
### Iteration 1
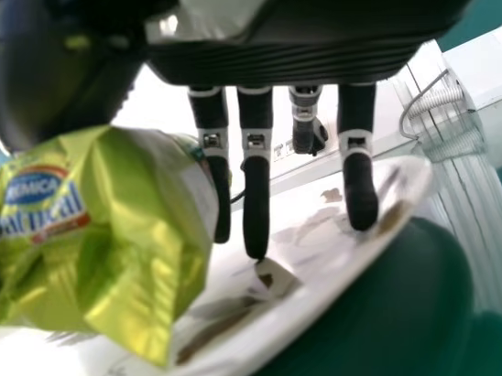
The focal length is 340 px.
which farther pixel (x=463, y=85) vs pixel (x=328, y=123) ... pixel (x=328, y=123)
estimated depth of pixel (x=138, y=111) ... 74.1 cm

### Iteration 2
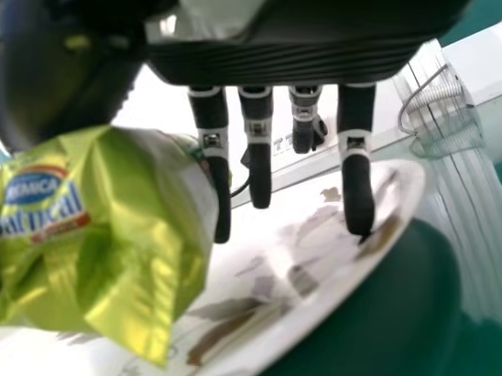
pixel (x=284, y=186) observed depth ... 51.4 cm
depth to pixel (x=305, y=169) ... 49.4 cm
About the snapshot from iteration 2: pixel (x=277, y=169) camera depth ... 52.3 cm
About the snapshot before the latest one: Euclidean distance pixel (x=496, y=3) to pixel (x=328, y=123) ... 33.3 cm
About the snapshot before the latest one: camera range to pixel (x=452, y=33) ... 44.6 cm
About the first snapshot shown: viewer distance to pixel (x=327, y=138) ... 49.1 cm
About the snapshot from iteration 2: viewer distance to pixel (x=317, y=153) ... 48.8 cm
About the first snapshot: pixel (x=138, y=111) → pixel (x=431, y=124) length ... 59.5 cm
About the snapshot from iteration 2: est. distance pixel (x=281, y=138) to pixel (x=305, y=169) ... 8.2 cm
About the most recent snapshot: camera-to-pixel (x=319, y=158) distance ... 48.3 cm
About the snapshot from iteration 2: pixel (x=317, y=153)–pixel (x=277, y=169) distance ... 6.8 cm
